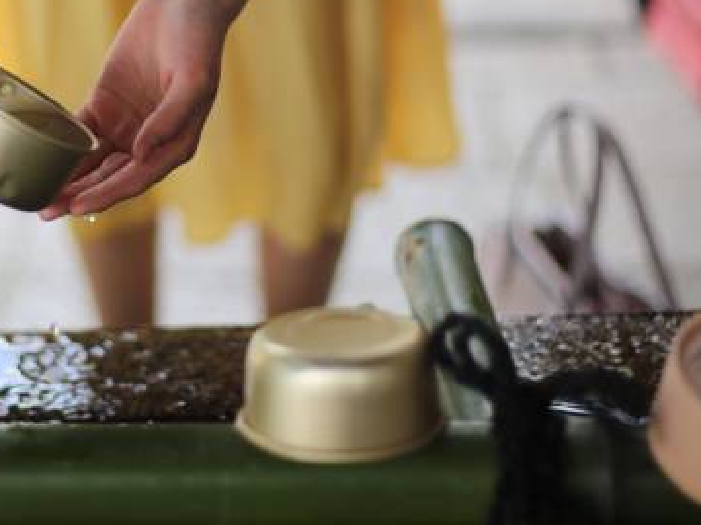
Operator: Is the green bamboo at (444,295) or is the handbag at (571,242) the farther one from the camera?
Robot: The farther one is the handbag.
